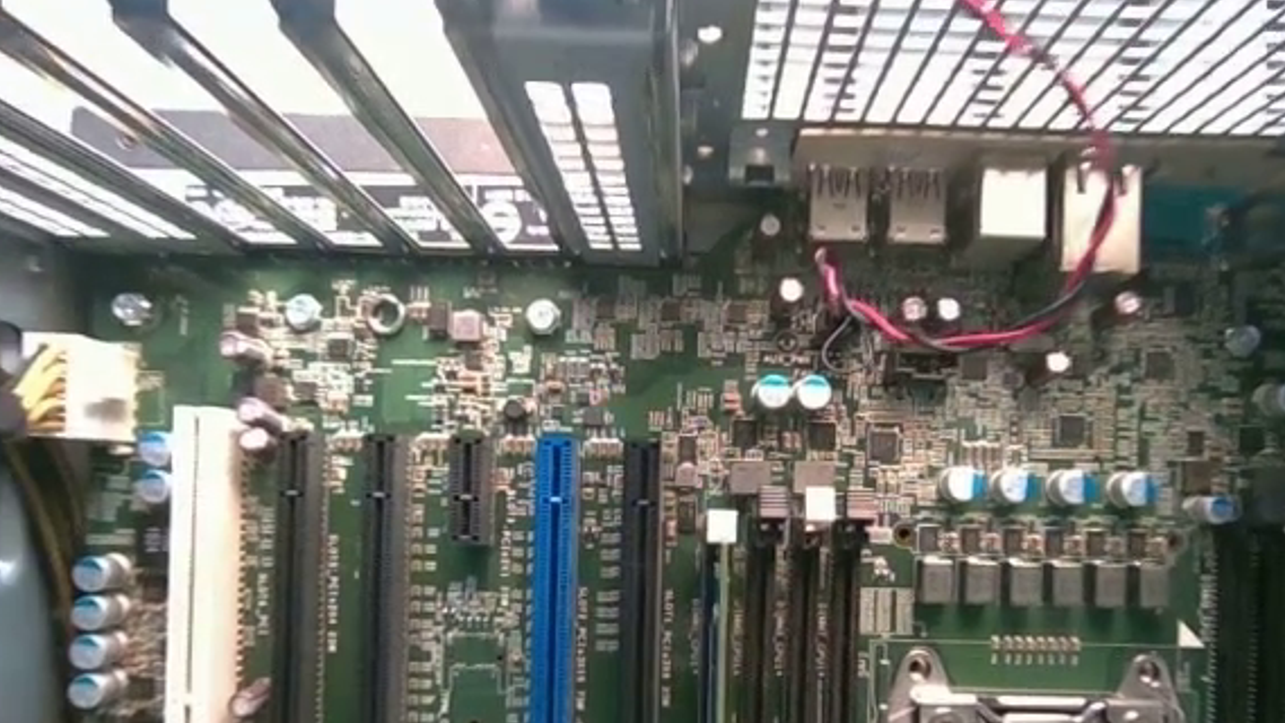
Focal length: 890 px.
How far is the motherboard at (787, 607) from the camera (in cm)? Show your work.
Real size ≈ 27.1 cm
Opposite edges: (91, 634), (1212, 592)
Apparent size = √((1212 − 91)² + (634 − 592)²) = 1122 px
Depth = focal length × real size ÷ apparent size = 890 × 27.1 ÷ 1122 = 21.5 cm
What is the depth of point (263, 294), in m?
0.216
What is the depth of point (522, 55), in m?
0.114
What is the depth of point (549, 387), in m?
0.216
